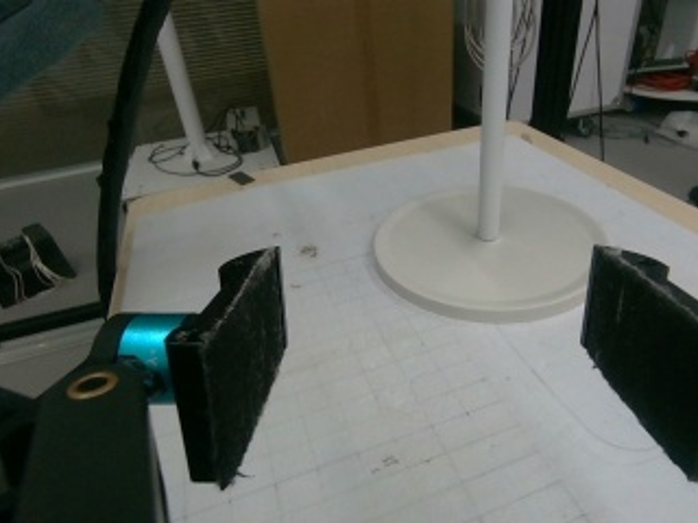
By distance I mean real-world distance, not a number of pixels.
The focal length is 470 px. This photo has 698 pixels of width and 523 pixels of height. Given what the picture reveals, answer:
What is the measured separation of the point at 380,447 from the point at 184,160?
89.32 inches

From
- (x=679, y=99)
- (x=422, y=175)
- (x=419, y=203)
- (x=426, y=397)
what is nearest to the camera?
(x=426, y=397)

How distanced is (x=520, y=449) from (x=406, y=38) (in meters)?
1.894

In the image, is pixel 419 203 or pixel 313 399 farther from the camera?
pixel 419 203

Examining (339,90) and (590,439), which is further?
(339,90)

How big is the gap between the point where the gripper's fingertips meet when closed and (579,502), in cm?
19.0

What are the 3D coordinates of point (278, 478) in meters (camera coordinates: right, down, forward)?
(-0.039, 0.120, 0.265)

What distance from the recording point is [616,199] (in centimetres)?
47.3

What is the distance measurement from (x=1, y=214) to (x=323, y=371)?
8.194ft

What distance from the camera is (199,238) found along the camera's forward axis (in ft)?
1.662

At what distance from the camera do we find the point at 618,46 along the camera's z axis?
83.76 inches

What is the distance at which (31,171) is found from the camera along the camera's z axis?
8.544 ft

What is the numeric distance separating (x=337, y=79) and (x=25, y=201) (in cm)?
162.2

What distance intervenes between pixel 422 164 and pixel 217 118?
2.238 meters

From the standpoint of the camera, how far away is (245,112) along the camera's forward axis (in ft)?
8.190

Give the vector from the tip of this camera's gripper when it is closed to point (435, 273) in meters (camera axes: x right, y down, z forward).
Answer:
(0.053, 0.002, 0.275)

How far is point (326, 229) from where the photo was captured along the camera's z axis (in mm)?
489

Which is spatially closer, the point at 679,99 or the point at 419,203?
the point at 419,203

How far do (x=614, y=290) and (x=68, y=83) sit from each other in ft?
9.670

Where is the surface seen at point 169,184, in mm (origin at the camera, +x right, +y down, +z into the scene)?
(-763, -330, 2080)

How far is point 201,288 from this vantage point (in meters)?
0.429

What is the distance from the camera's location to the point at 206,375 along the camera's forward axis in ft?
0.225

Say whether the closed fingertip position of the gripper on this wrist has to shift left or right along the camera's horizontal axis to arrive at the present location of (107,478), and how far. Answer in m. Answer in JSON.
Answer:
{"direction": "left", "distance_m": 0.042}

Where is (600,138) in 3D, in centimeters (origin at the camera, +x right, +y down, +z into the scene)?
(127.8, -62.6, 230.1)

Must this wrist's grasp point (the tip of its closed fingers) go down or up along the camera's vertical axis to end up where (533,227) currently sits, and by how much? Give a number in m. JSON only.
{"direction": "up", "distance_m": 0.039}

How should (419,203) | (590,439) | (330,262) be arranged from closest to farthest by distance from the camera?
(590,439)
(330,262)
(419,203)

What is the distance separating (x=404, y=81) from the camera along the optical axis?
195.0 cm
